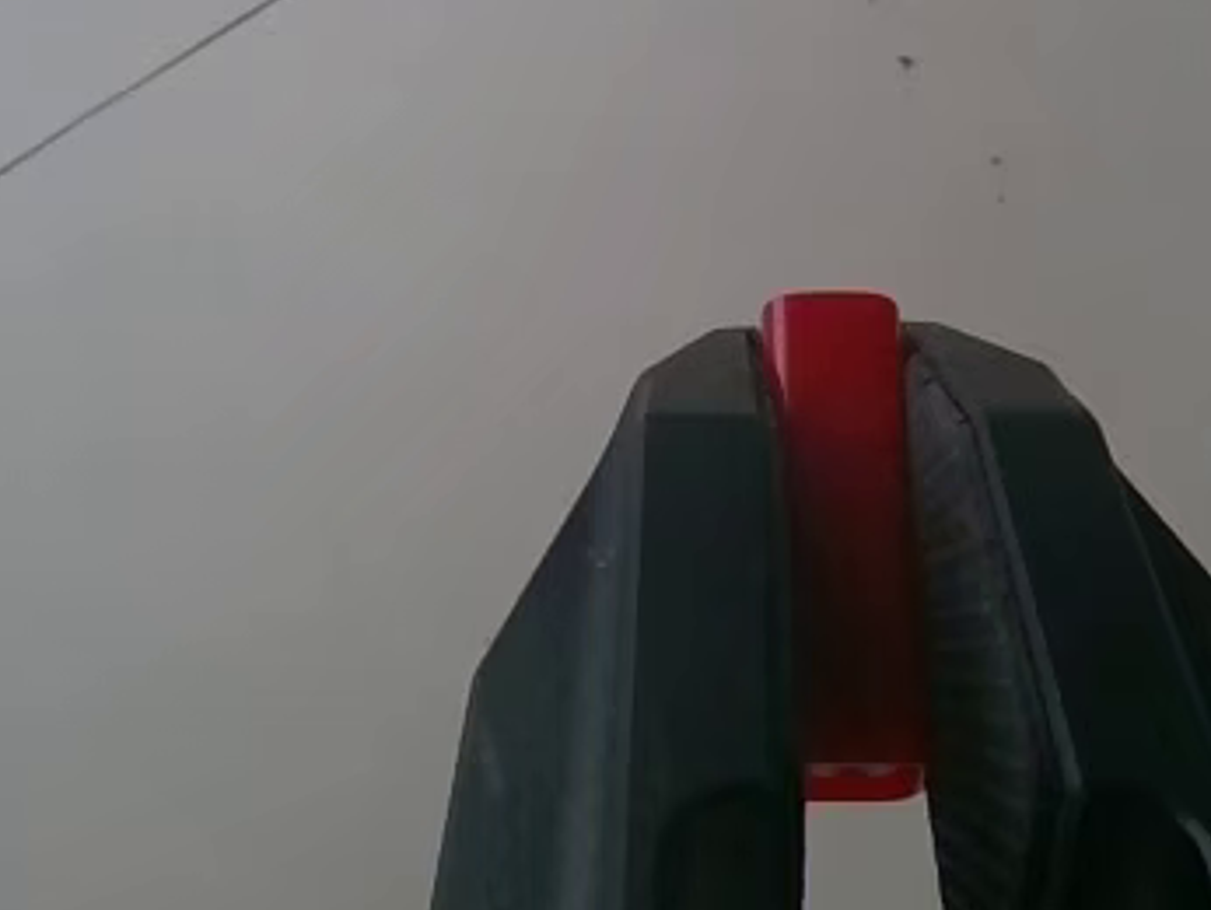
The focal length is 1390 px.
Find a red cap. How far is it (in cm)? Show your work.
Pixel: (838, 474)
Endpoints: (830, 293), (859, 800)
Span in the image = sqrt((859 - 830)^2 + (800 - 293)^2) = 508 px
True span: about 3.2 cm
Distance from the camera = focal length * true span / span in the image = 1390 * 3.2 / 508 = 8.8 cm
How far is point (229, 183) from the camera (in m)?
0.239
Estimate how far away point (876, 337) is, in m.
0.092
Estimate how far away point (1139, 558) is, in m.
0.069
